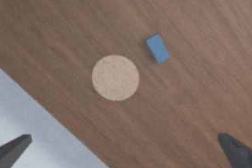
left-right and up-down from the gripper's centerline to the block: right 36 mm; up 11 mm
sideways alignment to the coaster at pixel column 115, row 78: left 48 mm
distance from camera to the block: 369 mm
